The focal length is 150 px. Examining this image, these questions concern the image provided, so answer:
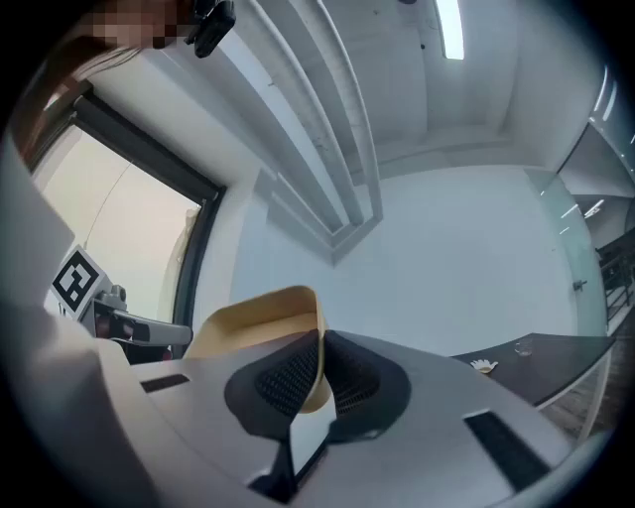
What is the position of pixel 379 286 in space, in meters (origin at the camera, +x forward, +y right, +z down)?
(1.315, 0.551, 0.288)

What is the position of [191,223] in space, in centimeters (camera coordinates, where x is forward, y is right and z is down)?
(61.1, -64.1, -15.8)

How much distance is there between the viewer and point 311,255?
1135 millimetres

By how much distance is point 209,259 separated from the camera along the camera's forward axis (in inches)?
21.39

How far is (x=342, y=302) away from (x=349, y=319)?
0.18 m

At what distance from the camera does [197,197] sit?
2.045ft

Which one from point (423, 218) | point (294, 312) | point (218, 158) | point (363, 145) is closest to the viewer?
point (294, 312)

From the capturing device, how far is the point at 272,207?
737 millimetres

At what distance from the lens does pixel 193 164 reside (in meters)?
0.54

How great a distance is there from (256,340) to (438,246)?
1590mm

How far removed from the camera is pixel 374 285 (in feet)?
4.38

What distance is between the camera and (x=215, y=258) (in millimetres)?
523

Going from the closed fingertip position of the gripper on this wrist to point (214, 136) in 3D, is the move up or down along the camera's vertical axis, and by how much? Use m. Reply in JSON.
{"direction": "up", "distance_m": 0.530}

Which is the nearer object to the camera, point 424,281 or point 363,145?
point 363,145

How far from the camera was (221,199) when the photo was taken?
0.69 metres

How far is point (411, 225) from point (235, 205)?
1503mm

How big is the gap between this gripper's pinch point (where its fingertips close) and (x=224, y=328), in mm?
137

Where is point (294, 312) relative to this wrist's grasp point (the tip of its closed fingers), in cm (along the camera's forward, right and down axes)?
(6.3, -2.3, 1.4)

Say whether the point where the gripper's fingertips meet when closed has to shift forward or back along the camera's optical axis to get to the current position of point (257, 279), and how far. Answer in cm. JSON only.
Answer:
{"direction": "forward", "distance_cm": 45.1}

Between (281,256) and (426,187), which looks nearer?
(281,256)

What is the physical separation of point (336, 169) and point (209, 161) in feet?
2.44

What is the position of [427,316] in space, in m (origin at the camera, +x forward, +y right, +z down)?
(1.072, 0.918, 0.522)

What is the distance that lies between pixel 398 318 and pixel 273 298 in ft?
4.40

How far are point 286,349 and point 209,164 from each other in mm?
857

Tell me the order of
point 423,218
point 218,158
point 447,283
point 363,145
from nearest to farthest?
point 218,158 < point 363,145 < point 447,283 < point 423,218

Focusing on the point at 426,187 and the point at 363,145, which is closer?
the point at 363,145

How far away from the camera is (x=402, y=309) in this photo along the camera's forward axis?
117.5cm
